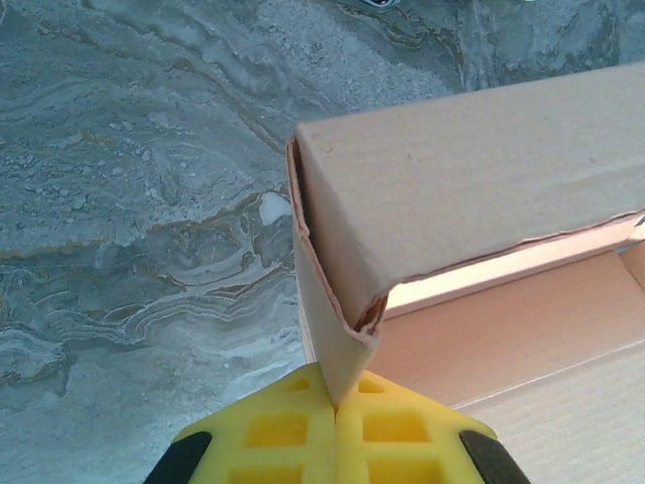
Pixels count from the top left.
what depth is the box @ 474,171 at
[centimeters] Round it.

about 7 cm

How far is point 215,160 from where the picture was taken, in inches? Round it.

about 8 in

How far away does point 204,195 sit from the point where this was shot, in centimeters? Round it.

about 21 cm

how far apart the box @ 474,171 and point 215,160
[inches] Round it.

about 7 in

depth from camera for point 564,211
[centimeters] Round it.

about 6 cm

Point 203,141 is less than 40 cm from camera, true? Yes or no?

yes

